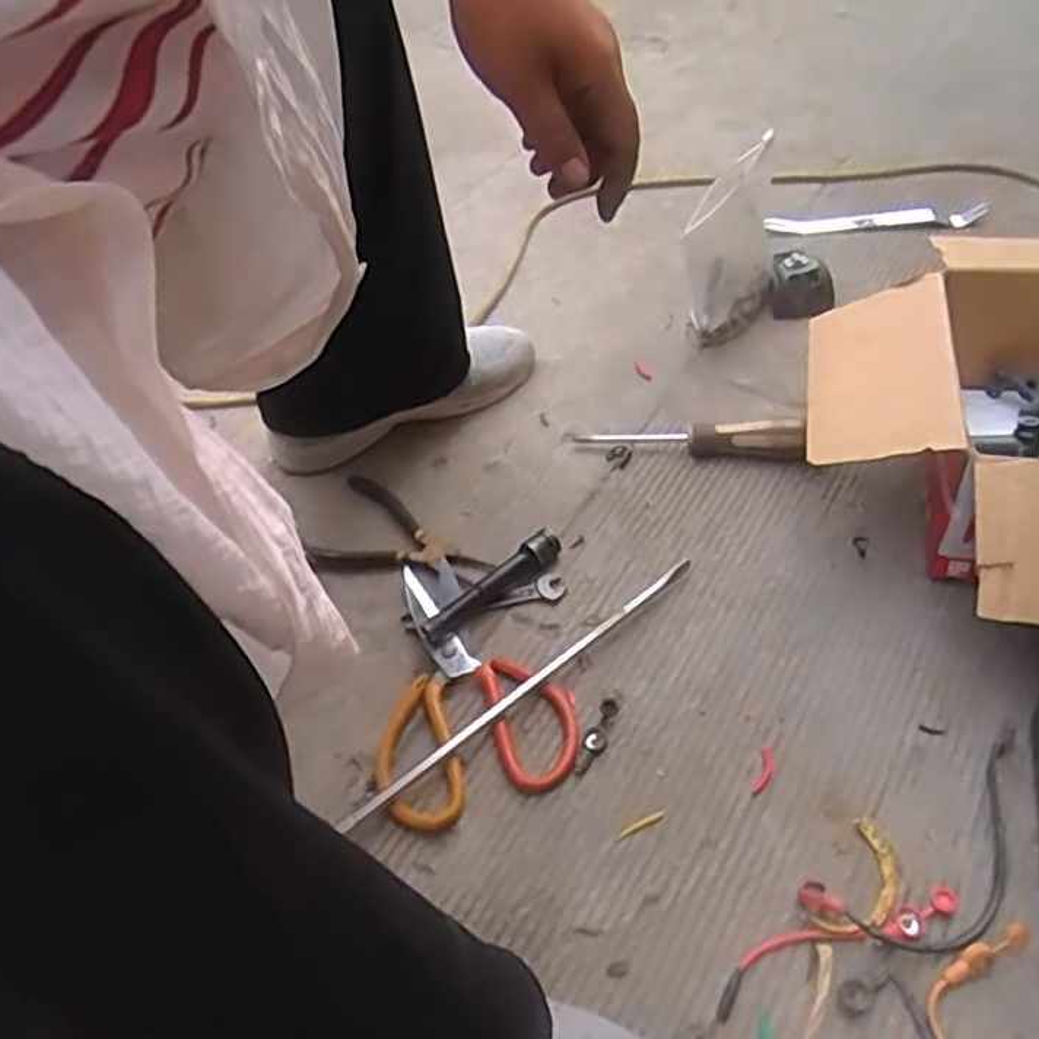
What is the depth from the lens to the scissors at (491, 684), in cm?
62.8
